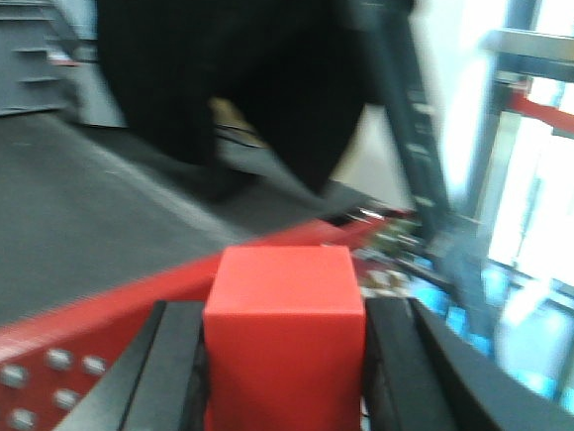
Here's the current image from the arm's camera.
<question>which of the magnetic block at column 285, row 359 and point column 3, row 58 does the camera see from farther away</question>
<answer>Point column 3, row 58.</answer>
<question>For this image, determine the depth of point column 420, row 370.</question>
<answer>8.9cm.</answer>
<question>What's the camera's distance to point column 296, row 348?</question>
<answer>9.9cm.</answer>
